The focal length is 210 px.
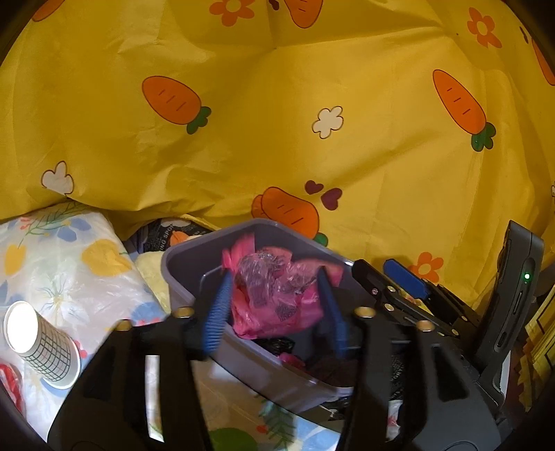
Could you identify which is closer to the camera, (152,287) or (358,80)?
(152,287)

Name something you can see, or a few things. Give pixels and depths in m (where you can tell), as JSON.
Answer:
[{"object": "grey bin", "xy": [194, 278], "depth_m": 0.256}, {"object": "red wrapper", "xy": [10, 385]}, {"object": "crumpled pink plastic bag", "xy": [278, 295]}, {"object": "yellow carrot-print cloth", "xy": [278, 121], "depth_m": 0.403}]

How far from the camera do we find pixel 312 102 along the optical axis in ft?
1.19

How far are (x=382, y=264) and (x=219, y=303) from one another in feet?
1.31

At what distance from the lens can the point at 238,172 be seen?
0.48 meters

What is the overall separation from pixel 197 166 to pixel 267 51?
1.008 feet

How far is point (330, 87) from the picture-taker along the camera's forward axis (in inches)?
13.21

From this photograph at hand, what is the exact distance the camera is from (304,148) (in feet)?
1.26

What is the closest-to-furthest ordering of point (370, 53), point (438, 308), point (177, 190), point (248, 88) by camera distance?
point (438, 308)
point (370, 53)
point (248, 88)
point (177, 190)

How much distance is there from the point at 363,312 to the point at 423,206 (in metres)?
0.35

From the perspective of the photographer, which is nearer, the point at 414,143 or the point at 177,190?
the point at 414,143

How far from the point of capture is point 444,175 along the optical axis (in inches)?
11.12

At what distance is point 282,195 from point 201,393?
0.36m

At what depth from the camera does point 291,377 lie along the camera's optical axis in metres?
0.13

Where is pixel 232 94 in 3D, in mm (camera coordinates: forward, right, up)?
(386, -90, 268)

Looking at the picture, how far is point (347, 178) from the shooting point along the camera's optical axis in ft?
1.24

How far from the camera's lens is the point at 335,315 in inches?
3.19

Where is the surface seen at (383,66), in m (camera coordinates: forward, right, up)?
(0.270, 0.197, 0.281)
